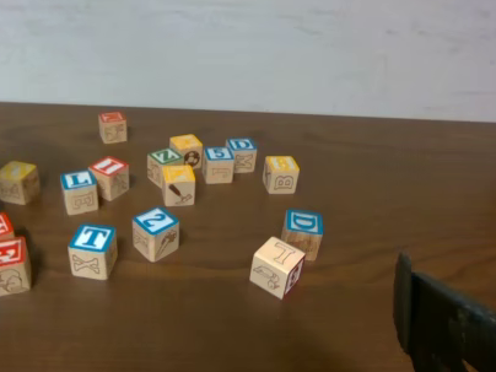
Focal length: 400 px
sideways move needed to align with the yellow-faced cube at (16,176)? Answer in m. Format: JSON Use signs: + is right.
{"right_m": -0.171}
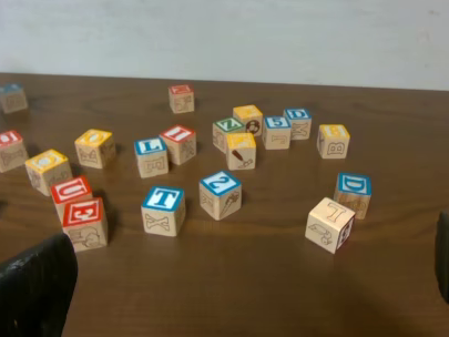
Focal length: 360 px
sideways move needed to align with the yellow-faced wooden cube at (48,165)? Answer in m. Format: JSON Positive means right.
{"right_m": -0.200}
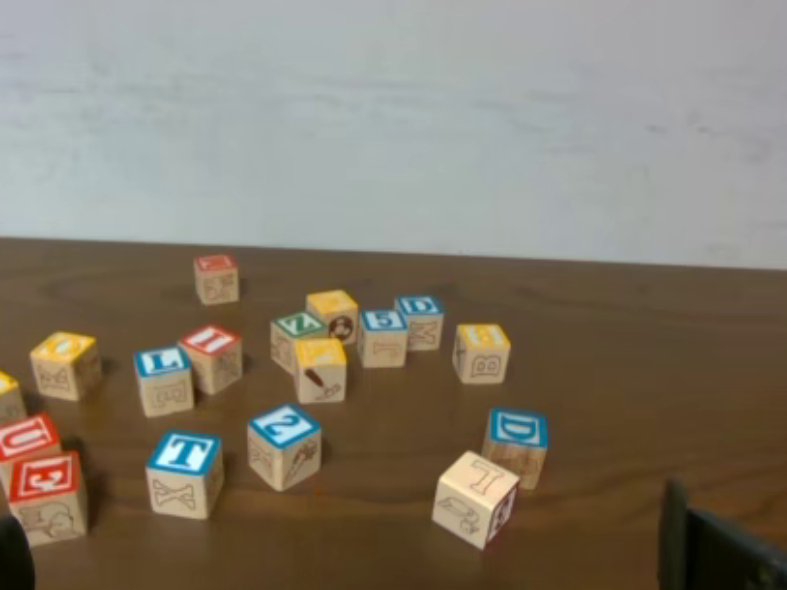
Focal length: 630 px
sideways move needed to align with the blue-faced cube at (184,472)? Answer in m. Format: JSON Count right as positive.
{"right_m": -0.076}
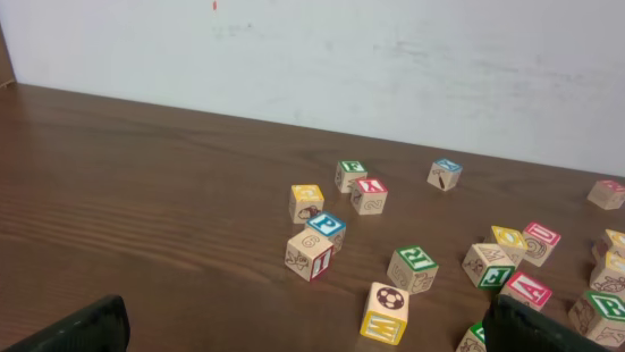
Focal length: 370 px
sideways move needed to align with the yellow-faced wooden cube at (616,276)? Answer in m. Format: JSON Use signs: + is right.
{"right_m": 0.297}
